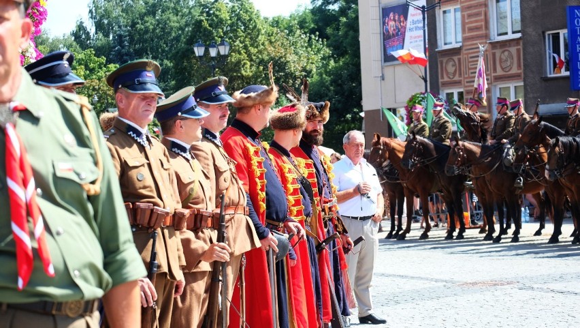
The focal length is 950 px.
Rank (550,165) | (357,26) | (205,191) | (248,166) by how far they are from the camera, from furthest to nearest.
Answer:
(357,26) → (550,165) → (248,166) → (205,191)

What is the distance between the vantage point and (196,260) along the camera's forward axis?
5.66 m

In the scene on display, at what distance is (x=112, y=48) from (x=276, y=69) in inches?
1275

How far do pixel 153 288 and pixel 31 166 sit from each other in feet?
6.34

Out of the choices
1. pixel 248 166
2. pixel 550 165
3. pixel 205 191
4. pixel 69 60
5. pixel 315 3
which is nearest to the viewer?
pixel 69 60

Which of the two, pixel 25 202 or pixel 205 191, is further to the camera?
pixel 205 191

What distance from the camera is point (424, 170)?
71.8 ft

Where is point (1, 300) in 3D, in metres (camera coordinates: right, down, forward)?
(-0.78, 0.37, 2.57)

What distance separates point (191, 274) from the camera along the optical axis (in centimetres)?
573

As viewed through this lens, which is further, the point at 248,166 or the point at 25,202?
the point at 248,166

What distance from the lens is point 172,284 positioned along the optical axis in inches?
206

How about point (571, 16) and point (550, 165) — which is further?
point (571, 16)

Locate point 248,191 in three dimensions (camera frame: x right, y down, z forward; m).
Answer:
(-0.30, 0.20, 6.98)

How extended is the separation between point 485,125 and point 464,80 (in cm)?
1313

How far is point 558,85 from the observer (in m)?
31.0

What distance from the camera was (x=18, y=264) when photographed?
2.51m

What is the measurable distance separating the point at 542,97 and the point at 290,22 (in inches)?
1354

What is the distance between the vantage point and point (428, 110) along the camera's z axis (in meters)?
29.8

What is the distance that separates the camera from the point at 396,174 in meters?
22.4

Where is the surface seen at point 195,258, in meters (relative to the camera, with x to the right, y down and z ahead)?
(-0.56, 0.56, 5.64)

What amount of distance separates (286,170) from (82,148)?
201 inches

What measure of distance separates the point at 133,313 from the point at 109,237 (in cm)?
23

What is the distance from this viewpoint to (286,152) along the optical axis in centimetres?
814
